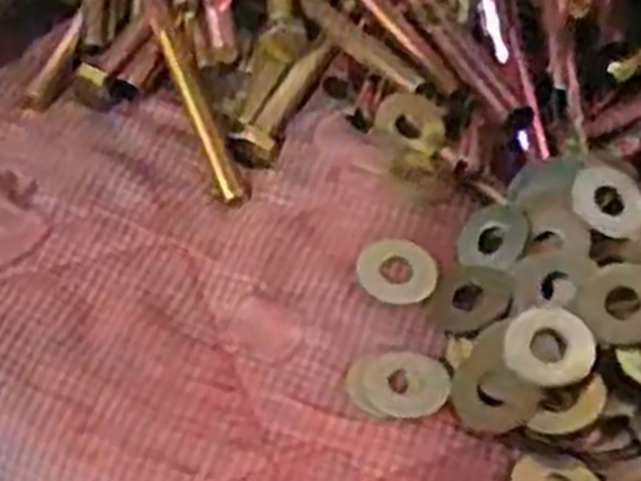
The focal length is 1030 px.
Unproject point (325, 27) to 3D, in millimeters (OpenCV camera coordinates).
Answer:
(2, -77, 378)

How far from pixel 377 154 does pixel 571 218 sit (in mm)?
73

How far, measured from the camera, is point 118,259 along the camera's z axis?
324 mm

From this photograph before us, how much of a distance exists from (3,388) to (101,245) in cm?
5.6

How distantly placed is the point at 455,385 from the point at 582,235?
63 millimetres

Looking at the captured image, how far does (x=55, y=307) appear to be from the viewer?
30.9 cm

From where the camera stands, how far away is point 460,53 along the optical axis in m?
0.365

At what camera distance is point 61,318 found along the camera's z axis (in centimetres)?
30.7

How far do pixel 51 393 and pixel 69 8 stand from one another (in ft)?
0.545

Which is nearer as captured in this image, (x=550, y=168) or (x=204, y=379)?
(x=204, y=379)

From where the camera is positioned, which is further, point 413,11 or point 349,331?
point 413,11

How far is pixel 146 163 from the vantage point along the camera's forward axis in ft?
1.156

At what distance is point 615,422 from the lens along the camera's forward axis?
288mm

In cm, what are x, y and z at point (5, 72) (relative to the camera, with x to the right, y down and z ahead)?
(-11.5, -6.1, 37.6)

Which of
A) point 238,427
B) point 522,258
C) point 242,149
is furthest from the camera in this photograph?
point 242,149

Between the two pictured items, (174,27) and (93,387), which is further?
(174,27)

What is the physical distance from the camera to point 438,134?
1.174 feet

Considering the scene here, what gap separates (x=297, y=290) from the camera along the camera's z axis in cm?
31.9

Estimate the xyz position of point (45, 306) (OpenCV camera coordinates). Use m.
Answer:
(-0.083, 0.020, 0.309)

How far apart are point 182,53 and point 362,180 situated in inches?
3.17

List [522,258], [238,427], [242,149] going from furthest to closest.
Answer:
1. [242,149]
2. [522,258]
3. [238,427]

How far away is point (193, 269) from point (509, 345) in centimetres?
10.1

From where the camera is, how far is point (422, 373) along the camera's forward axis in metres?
0.300
